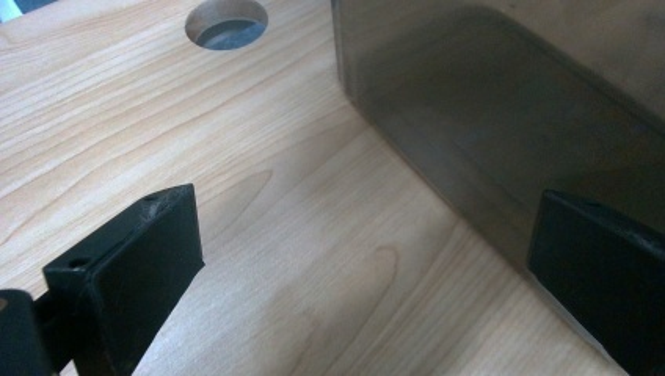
<question>Distance of point (491, 307) from the lens? I need it in cm.</question>
<answer>13cm</answer>
<question>Distance of point (441, 339) from the lens? I need it in cm.</question>
<answer>13cm</answer>
<question>Distance of point (134, 234) from the lens? I need it in cm.</question>
<answer>7cm</answer>
<question>Distance of point (593, 321) from the lens? I need it in cm.</question>
<answer>7cm</answer>
